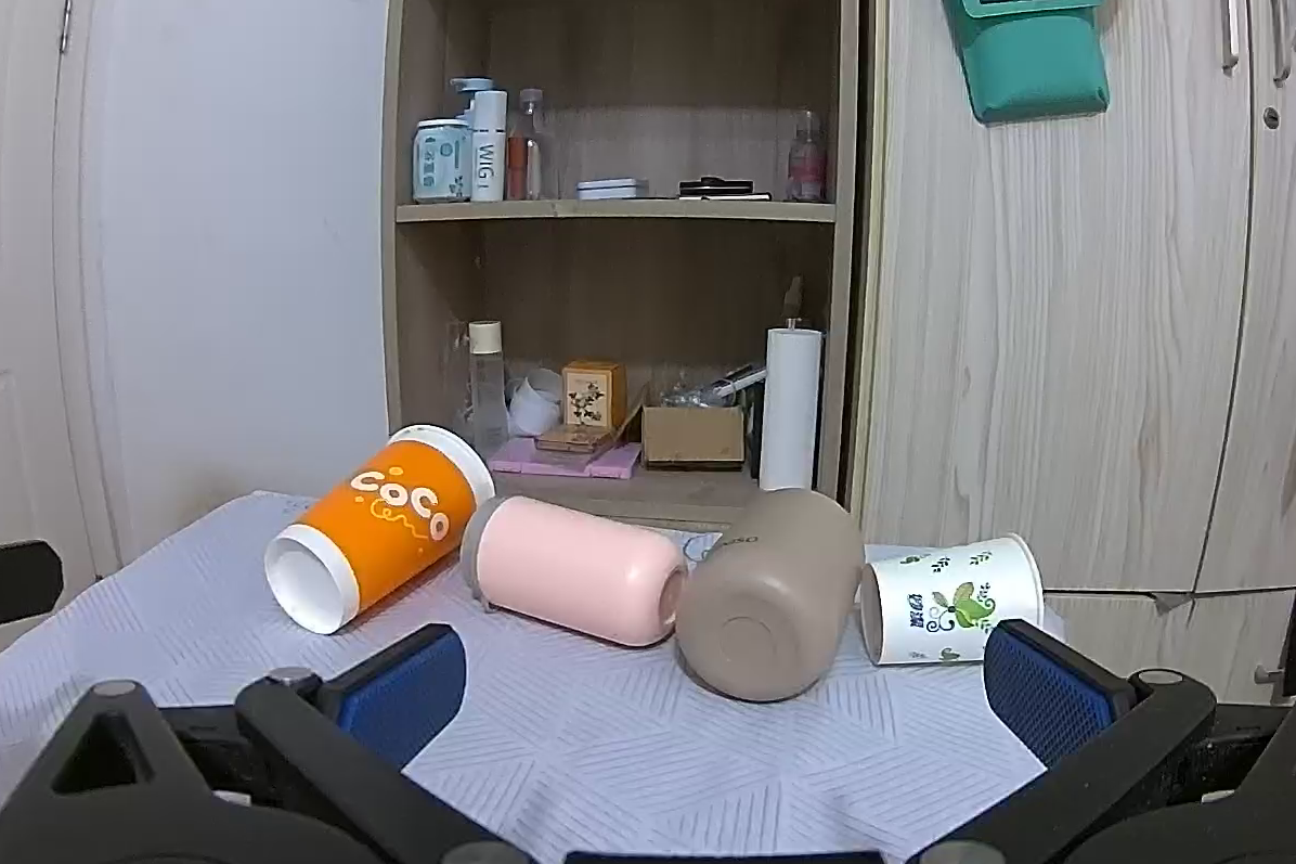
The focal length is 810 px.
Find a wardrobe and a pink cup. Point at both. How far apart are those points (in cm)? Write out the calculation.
Wardrobe: pixel (1220, 240), depth ≈ 65.0 cm
Pink cup: pixel (575, 570), depth ≈ 39.0 cm
Offset across the image ≈ 60.9 cm
Depth offset = 65.0 - 39.0 = 26.0 cm
Distance = sqrt(offset across the image^2 + depth offset^2) = sqrt(60.9^2 + 26.0^2) = 66.2 cm
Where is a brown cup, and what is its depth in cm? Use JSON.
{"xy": [770, 608], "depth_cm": 33.2}
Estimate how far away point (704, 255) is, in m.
1.03
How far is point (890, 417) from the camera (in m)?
0.72
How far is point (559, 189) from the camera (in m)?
1.01
